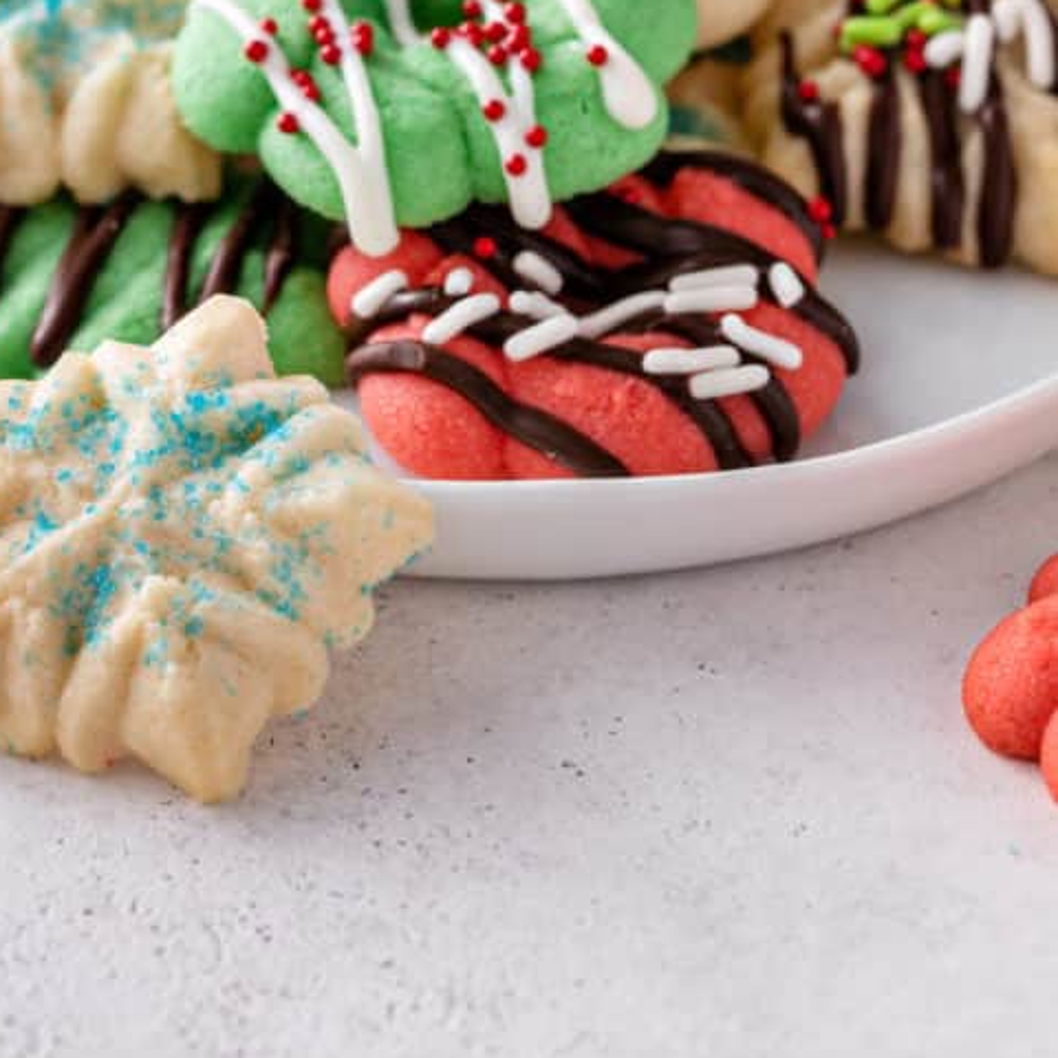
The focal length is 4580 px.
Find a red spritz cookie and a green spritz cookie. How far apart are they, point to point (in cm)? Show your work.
Red spritz cookie: pixel (602, 333), depth ≈ 39.5 cm
Green spritz cookie: pixel (435, 47), depth ≈ 40.7 cm
Difference across the image ≈ 2.8 cm
Depth difference = 40.7 - 39.5 = 1.2 cm
Total distance = sqrt(difference across the image^2 + depth difference^2) = sqrt(2.8^2 + 1.2^2) = 3.0 cm
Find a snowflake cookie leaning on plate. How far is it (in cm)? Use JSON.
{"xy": [148, 556], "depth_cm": 37.7}
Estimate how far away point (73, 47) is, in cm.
42.0
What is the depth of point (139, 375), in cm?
38.6
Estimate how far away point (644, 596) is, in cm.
39.5
